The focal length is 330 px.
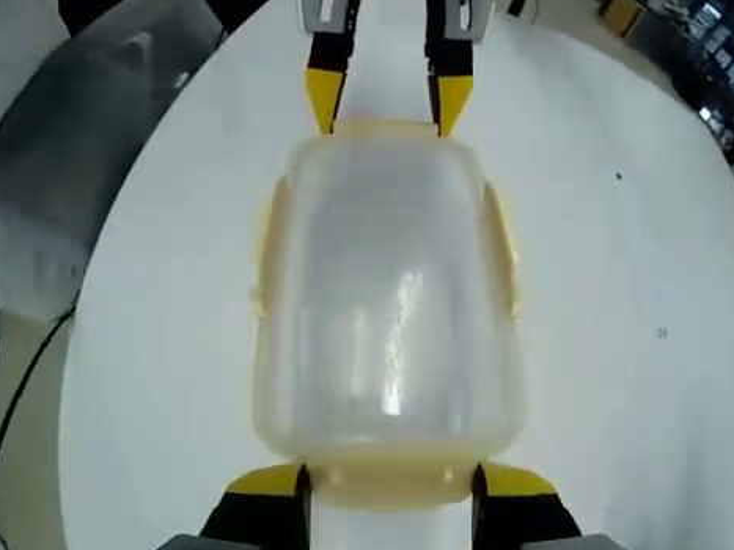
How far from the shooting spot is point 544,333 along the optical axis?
242 millimetres

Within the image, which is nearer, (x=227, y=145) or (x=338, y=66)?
(x=338, y=66)

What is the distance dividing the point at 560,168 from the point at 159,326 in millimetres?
427

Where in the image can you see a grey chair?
(90, 110)

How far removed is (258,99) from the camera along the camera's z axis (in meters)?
0.34

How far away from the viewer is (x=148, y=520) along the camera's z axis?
16.7 centimetres

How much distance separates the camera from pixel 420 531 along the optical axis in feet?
0.59

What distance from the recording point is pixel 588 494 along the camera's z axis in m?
0.19

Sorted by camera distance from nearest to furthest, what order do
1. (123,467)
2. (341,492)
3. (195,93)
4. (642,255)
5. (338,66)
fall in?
(341,492) < (338,66) < (123,467) < (642,255) < (195,93)

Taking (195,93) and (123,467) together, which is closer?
(123,467)

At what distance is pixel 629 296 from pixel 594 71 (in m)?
0.53

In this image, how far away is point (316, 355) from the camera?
0.552ft

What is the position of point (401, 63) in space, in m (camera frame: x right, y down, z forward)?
(0.040, -0.284, 0.376)

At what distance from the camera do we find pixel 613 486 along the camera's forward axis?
18.8 centimetres

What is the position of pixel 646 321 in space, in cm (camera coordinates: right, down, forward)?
(28.9, 3.7, 25.2)

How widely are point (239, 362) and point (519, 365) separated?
0.687 ft

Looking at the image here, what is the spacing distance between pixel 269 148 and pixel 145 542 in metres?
0.38

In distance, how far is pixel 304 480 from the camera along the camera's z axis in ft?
0.30
